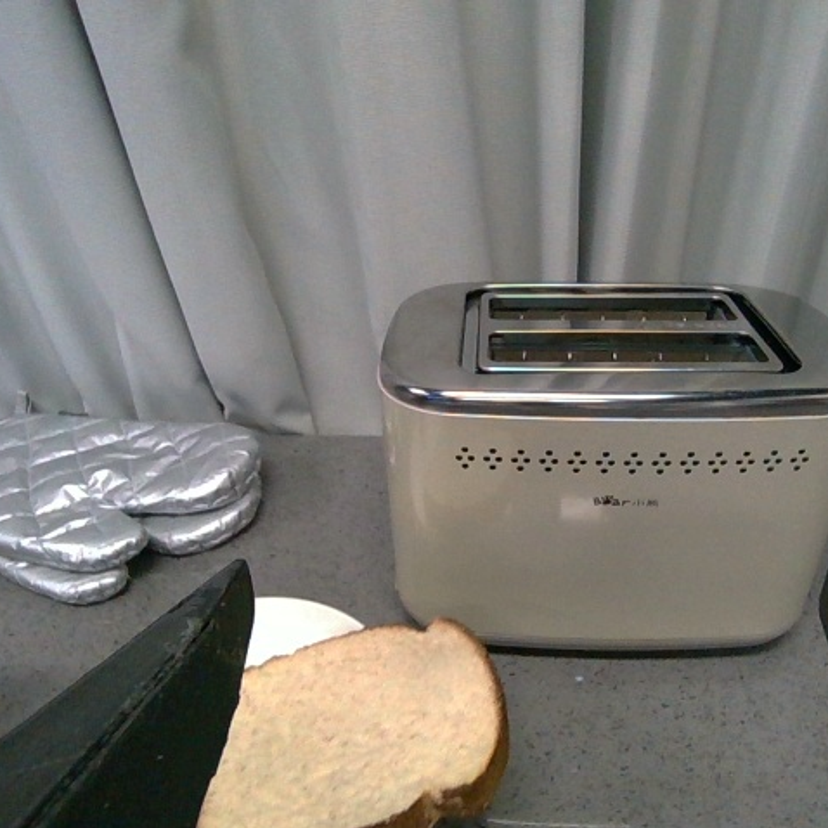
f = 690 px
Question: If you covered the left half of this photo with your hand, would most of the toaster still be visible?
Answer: yes

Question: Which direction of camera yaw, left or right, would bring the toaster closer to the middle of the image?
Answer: right

